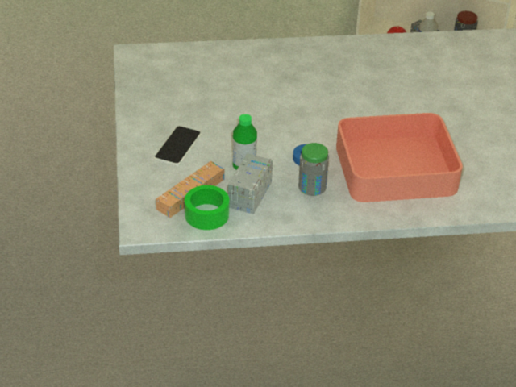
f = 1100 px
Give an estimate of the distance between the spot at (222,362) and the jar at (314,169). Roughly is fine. 95 cm
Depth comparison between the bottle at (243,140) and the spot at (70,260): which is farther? The spot at (70,260)
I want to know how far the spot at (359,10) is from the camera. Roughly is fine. 395 cm
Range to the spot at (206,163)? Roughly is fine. 269 cm
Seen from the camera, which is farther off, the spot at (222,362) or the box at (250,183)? The spot at (222,362)
